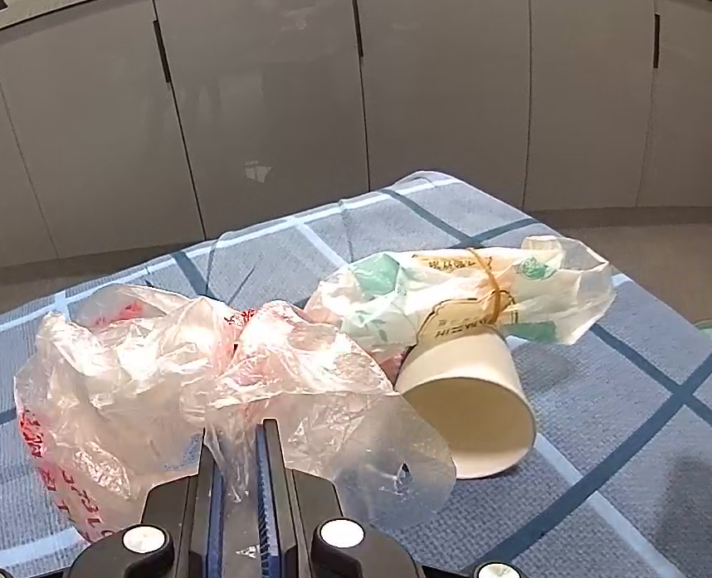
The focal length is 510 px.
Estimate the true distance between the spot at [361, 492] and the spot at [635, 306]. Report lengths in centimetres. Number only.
30.3
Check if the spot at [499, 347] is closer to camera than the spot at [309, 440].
no
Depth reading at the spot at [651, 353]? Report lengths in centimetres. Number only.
30.4
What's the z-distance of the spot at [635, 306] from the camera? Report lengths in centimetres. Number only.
34.3
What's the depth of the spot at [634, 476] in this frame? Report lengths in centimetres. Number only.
23.1
